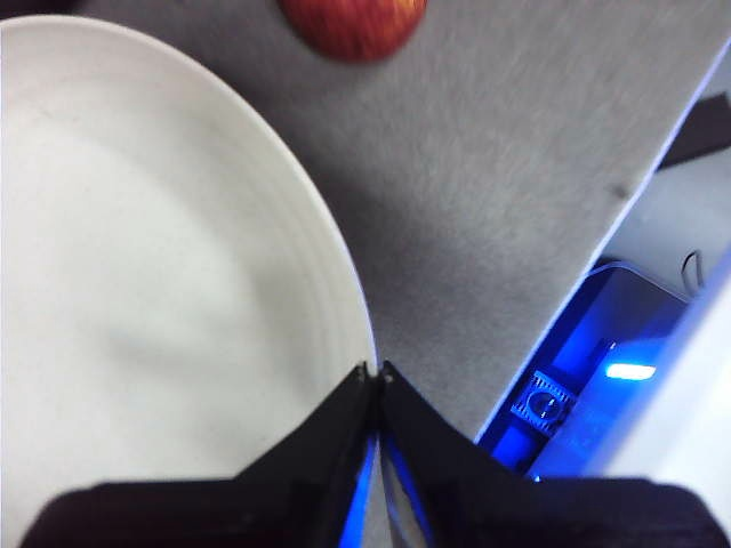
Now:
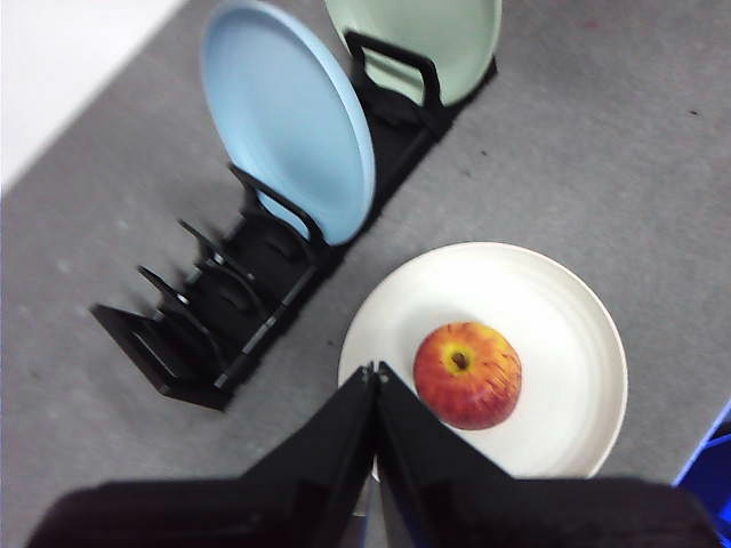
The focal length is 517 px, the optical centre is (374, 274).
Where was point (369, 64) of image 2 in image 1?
out of view
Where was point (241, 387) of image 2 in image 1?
out of view
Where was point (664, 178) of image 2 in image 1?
[460, 20]
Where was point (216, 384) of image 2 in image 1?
out of view
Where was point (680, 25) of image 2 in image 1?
out of view
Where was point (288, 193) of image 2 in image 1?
out of view
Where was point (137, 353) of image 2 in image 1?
out of view
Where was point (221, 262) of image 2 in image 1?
out of view
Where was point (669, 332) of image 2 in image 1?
[455, 260]
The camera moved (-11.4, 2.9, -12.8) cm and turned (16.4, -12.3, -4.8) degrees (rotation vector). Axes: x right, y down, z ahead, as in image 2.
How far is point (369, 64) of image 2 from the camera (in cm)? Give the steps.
Match in image 1: out of view, so can't triangulate
Depth ≈ 51.2 cm
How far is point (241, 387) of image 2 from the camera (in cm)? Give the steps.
Match in image 1: out of view, so can't triangulate
Depth ≈ 45.4 cm
